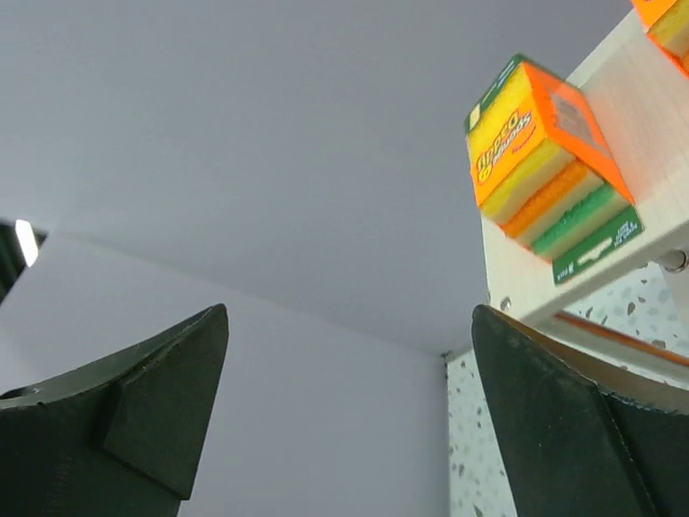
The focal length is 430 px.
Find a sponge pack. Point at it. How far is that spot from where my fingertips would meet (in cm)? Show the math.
Where the fingertips would meet: pixel (349, 316), depth ≈ 14.9 cm
Sponge pack: pixel (549, 183), depth ≈ 27.5 cm
Forward = object depth − fingertip depth = 27.5 − 14.9 = 12.6 cm
Right of the fingertips ≈ 13.0 cm
Down from the fingertips ≈ -7.1 cm
Total distance = √(forward² + right² + down²) = √(12.6² + 13.0² + (-7.1)²) = 19.4 cm
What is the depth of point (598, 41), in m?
0.44
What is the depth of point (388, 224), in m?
0.72
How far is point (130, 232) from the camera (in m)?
0.85
